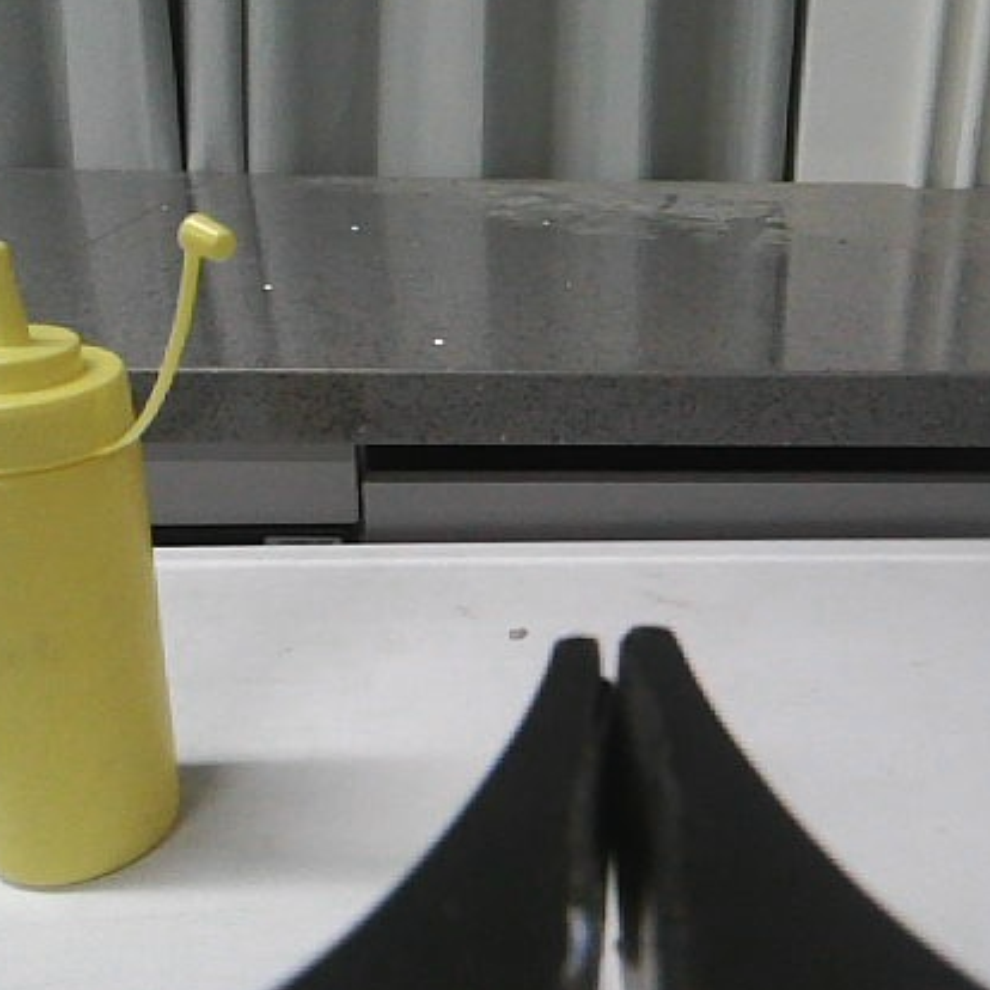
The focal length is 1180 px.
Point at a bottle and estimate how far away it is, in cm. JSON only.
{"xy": [22, 441], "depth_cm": 32.5}
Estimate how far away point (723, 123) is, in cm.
120.7
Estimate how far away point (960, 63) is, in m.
1.173
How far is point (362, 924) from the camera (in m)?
0.069
